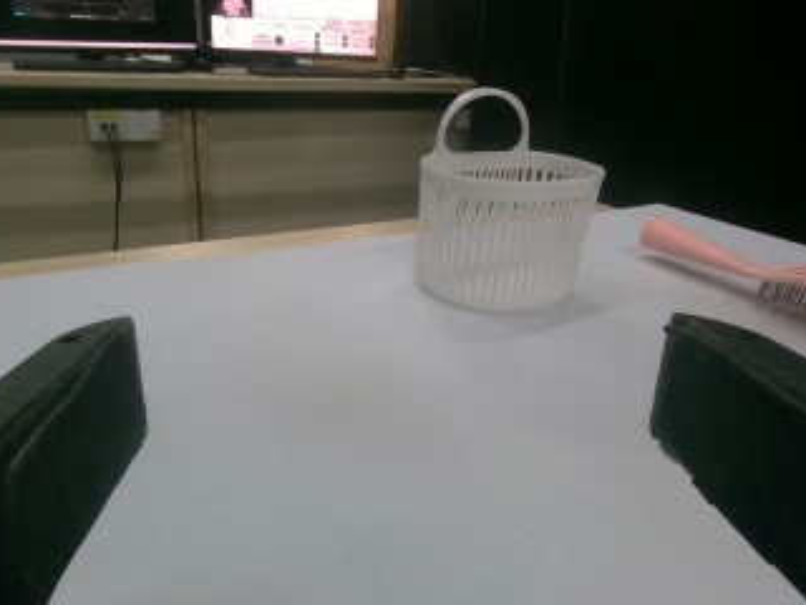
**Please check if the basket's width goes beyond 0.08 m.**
Yes

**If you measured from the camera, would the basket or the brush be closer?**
The basket

